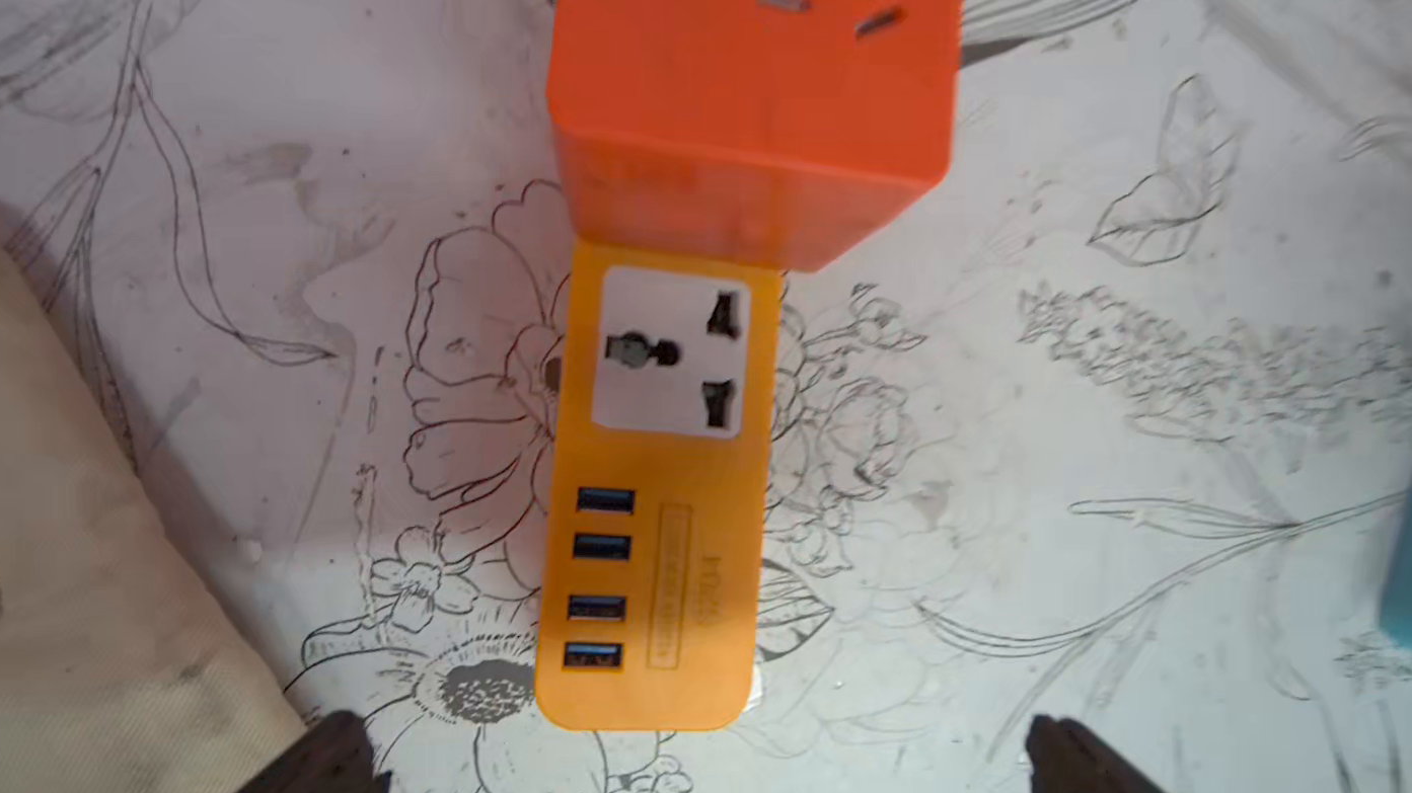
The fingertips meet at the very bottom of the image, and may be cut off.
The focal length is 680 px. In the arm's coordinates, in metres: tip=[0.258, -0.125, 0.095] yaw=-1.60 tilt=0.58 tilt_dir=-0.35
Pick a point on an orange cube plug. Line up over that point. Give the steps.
Orange cube plug: pixel (755, 14)
Going straight down, the gripper lands at: (666, 653)
Gap right in the image ≈ 0.006 m
Gap up in the image ≈ 0.095 m
Image right, in the arm's axes = (cos(yaw), sin(yaw)) = (cos(-1.60), sin(-1.60)) = (-0.029, -1.000)
Image up, in the arm's axes = (-sin(yaw), cos(yaw)) = (1.000, -0.029)
Move = gap right × image right + gap up × image up = 0.006 × (-0.029, -1.000) + 0.095 × (1.000, -0.029) = (0.095, -0.009) m
New position = tip + move = (0.258, -0.125) + (0.095, -0.009) = (0.353, -0.134) m
Length of the move = √(0.095² + (-0.009)²) = 0.095 m
Lined up already (within 0.02 m)? 0.095 ≥ 0.02, so no
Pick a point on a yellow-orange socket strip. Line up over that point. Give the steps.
Yellow-orange socket strip: pixel (661, 488)
Going straight down, the gripper lands at: (666, 653)
Gap right in the image ≈ -0.001 m
Gap up in the image ≈ 0.031 m
Image right, in the arm's axes = (cos(yaw), sin(yaw)) = (cos(-1.60), sin(-1.60)) = (-0.029, -1.000)
Image up, in the arm's axes = (-sin(yaw), cos(yaw)) = (1.000, -0.029)
Move = gap right × image right + gap up × image up = -0.001 × (-0.029, -1.000) + 0.031 × (1.000, -0.029) = (0.031, 0.000) m
New position = tip + move = (0.258, -0.125) + (0.031, 0.000) = (0.289, -0.125) m
Length of the move = √(0.031² + 0.000²) = 0.031 m
Lined up already (within 0.02 m)? 0.031 ≥ 0.02, so no
